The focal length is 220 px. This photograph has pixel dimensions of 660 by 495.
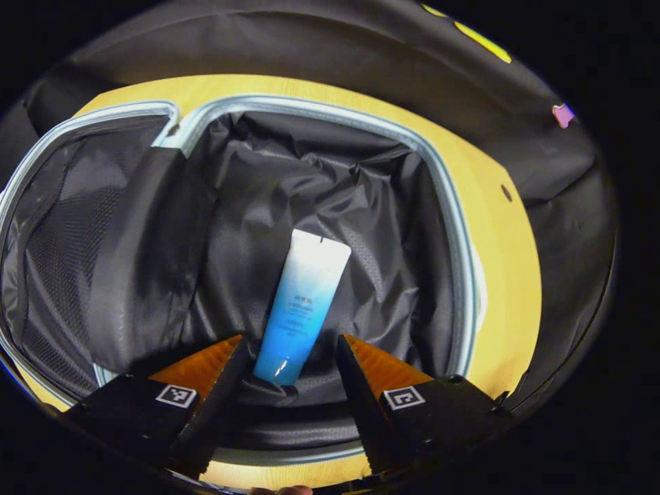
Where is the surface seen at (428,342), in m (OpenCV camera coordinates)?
(0.090, 0.093, 0.164)

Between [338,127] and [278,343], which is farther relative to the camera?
[338,127]

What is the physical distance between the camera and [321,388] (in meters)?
0.146

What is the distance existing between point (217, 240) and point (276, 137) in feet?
0.405

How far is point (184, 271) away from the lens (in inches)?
4.69

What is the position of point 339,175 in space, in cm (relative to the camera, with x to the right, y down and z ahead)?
(1.1, -8.5, 21.9)

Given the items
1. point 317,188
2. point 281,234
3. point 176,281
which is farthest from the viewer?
point 317,188

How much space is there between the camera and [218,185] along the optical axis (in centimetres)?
16.3

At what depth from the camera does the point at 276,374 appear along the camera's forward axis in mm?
129

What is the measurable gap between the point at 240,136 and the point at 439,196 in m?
0.197

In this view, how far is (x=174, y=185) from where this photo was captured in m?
0.103

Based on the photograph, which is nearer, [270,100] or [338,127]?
[270,100]

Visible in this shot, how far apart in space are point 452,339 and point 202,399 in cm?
17.6

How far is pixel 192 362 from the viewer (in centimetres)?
8.4

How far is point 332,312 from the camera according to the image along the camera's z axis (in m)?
0.168

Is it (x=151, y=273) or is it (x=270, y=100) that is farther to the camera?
(x=270, y=100)

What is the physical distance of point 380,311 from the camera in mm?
185

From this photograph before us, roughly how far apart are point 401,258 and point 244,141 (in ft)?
0.662

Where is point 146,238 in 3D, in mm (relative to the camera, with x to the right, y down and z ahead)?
(-93, -6, 85)

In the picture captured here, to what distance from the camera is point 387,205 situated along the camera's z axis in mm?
231

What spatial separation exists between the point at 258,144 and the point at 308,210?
9.3cm

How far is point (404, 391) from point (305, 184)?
0.195 m

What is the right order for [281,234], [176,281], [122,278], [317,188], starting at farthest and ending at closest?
1. [317,188]
2. [281,234]
3. [176,281]
4. [122,278]
